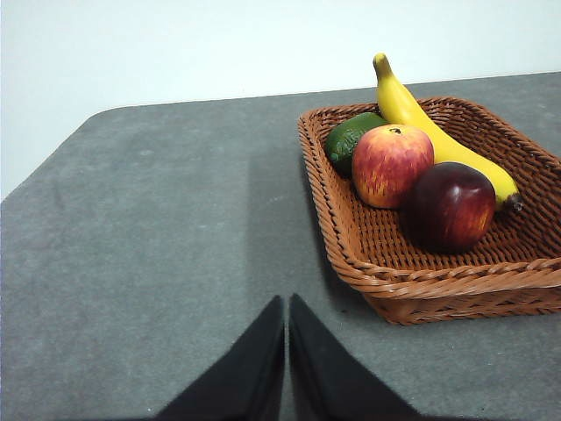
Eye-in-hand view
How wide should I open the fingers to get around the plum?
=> 5.9 centimeters.
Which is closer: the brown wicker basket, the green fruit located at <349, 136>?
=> The brown wicker basket.
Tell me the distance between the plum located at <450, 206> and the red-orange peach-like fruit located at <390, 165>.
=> 6.5 centimeters.
